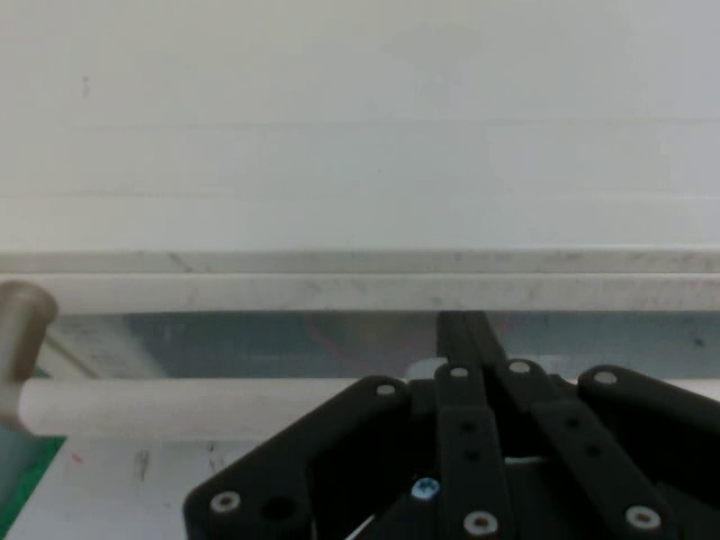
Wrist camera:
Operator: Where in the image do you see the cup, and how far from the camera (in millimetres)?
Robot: This photo doesn't show any cup.
Operator: In this picture, how far from the camera is the handle bar @ (203, 405)?
Robot: The handle bar @ (203, 405) sits about 226 mm away.
